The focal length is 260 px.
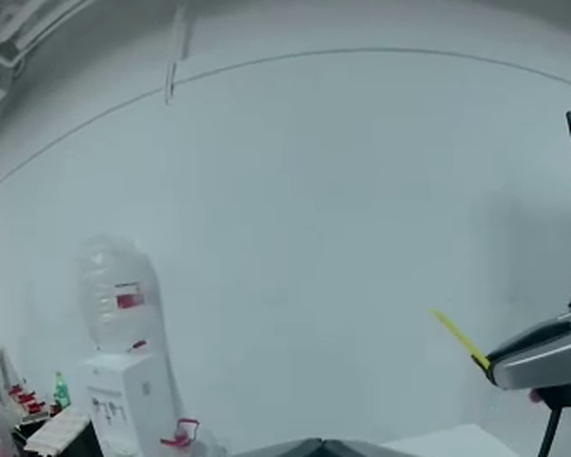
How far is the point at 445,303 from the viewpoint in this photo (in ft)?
2.822

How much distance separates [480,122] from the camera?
936mm

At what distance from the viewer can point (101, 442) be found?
0.828 m

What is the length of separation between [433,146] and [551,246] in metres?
0.650

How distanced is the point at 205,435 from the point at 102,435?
495 millimetres

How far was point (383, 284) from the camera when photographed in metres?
0.929

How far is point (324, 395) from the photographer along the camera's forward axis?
908 millimetres

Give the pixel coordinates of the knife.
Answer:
(461, 336)

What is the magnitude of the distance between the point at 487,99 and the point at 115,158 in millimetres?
1775

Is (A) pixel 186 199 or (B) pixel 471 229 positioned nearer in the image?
(B) pixel 471 229

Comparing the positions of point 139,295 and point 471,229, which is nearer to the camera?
point 471,229

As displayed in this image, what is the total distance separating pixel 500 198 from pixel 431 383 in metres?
0.810

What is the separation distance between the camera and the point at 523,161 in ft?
2.849

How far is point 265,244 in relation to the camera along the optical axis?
3.484 ft

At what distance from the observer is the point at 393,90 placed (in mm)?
1036

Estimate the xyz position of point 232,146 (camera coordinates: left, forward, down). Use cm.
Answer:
(22.6, 116.1, -35.8)

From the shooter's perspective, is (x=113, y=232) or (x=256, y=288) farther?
(x=113, y=232)

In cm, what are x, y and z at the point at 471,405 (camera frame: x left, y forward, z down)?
(-78.3, 75.1, 69.8)
